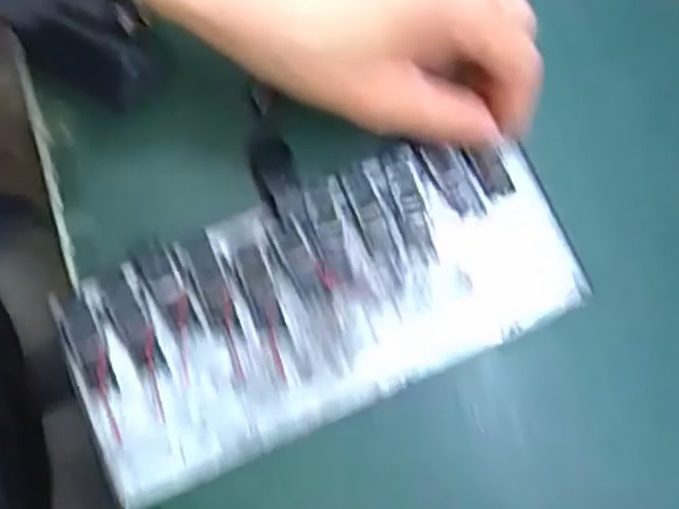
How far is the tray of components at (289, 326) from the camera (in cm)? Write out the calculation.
Opposite edges: (85, 411), (547, 197)
True size ~ 20.2 cm
Size in pixels = sqrt((547 - 85)**2 + (411 - 197)**2) = 509 px
Focal length ~ 770 px
Distance = focal length * true size / size in pixels = 770 * 20.2 / 509 = 30.6 cm
